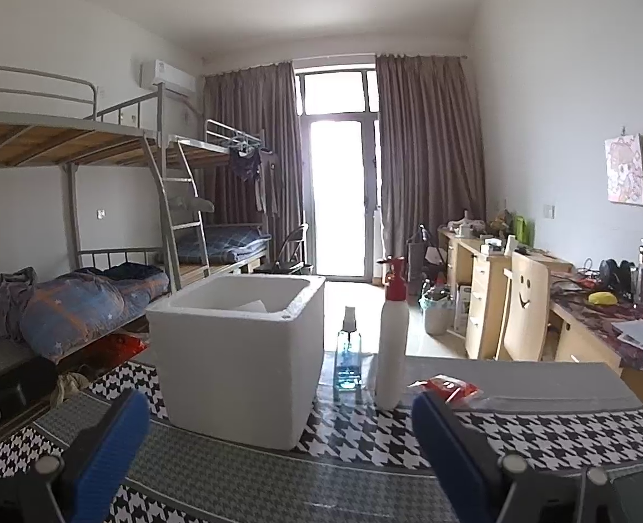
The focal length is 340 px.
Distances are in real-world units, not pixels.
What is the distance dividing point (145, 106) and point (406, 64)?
277.2cm

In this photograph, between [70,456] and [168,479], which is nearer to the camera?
[70,456]

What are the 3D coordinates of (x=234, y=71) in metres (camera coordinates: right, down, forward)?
(-0.975, -2.347, 3.611)

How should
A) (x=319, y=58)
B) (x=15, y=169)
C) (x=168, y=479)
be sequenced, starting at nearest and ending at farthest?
(x=168, y=479)
(x=15, y=169)
(x=319, y=58)

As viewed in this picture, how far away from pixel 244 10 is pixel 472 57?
2.448 metres

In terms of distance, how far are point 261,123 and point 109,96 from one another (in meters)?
1.762

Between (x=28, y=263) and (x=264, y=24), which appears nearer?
(x=28, y=263)

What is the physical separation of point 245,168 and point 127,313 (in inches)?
70.79

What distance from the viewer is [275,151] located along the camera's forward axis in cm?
367.2

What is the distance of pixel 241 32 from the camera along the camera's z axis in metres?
3.129

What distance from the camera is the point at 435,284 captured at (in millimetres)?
2892

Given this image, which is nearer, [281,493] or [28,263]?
[281,493]

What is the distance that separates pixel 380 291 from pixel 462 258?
1.263 meters

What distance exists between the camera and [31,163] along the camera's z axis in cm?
162.4

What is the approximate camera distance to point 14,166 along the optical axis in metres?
1.485

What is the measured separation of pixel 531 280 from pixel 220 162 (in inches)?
115.80

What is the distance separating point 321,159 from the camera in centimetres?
380.5

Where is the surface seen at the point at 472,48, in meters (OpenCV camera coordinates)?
(1.730, -2.368, 2.954)

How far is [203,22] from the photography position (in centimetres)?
278.8

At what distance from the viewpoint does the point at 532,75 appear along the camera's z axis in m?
1.764

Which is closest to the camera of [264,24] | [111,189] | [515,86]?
[515,86]

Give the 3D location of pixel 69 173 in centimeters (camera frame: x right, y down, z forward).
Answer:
(-185.8, -73.3, 199.0)

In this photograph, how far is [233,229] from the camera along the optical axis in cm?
370.1
